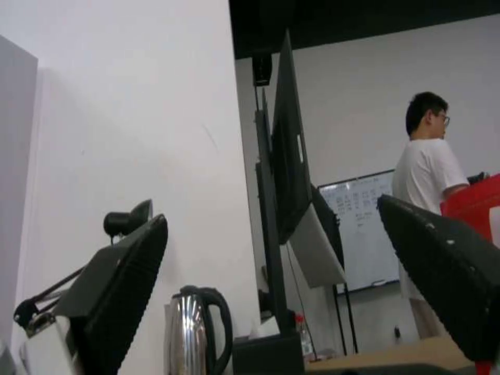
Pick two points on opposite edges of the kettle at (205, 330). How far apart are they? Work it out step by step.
Real size ~ 21.6 cm
Edge pixels: (165, 330), (232, 330)
Size in pixels = 232 - 165 = 67 px
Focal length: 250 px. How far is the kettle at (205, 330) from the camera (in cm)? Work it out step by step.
Depth = focal length * real size / size in pixels = 250 * 21.6 / 67 = 80.6 cm
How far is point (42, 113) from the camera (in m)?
1.11
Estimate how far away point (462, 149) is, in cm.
295.6
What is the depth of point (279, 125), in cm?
116.9
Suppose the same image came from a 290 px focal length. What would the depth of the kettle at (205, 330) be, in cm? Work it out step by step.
Depth = focal length * real size / size in pixels = 290 * 21.6 / 67 = 93.5 cm
